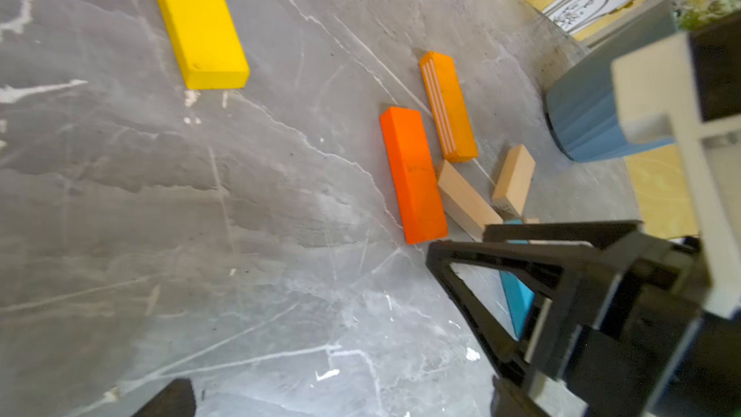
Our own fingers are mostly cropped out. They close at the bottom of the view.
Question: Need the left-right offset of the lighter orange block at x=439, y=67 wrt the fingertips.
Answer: right: 3.4 inches

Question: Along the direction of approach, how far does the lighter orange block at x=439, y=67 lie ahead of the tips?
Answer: around 8.7 inches

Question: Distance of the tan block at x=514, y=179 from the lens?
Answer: around 10.9 inches

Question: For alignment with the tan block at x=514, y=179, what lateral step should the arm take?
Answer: right: 6.4 inches

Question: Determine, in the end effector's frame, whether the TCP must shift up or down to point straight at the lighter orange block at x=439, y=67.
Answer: up

